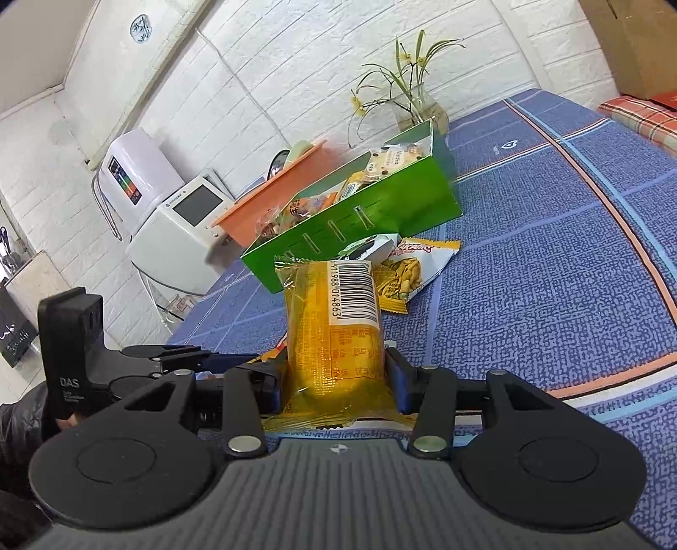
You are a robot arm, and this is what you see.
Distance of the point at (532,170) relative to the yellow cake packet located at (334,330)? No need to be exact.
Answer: 29 cm
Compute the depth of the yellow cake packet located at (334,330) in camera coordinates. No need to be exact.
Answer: 12 cm
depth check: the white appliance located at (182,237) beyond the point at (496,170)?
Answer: yes
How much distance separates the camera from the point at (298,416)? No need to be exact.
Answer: 11 cm
